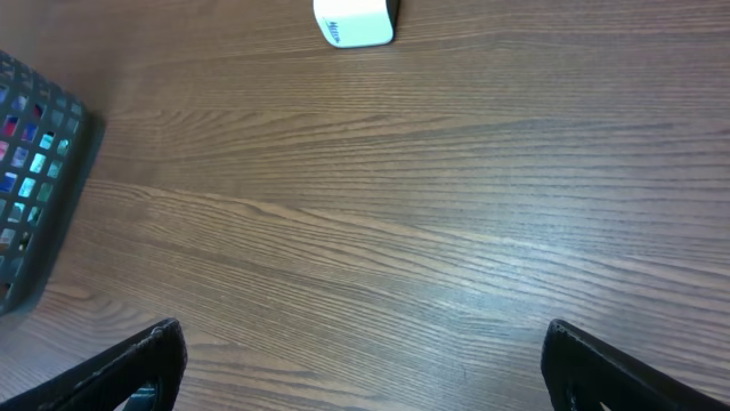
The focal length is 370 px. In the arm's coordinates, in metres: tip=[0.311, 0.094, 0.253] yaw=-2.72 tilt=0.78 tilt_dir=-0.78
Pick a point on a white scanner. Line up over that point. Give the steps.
White scanner: pixel (356, 22)
Spot straight below the gripper: (462, 322)
Error right in the image ≈ -0.091 m
Error up in the image ≈ 0.325 m
Image right, in the arm's axes = (cos(yaw), sin(yaw)) = (cos(-2.72), sin(-2.72)) = (-0.912, -0.409)
Image up, in the arm's axes = (-sin(yaw), cos(yaw)) = (0.409, -0.912)
Move = error right × image right + error up × image up = -0.091 × (-0.912, -0.409) + 0.325 × (0.409, -0.912) = (0.216, -0.259) m
Target = tip + move = (0.311, 0.094) + (0.216, -0.259) = (0.527, -0.165) m
Distance to move = √(0.216² + (-0.259)²) = 0.337 m
Lined up to begin with (within 0.02 m)? 0.337 ≥ 0.02, so no
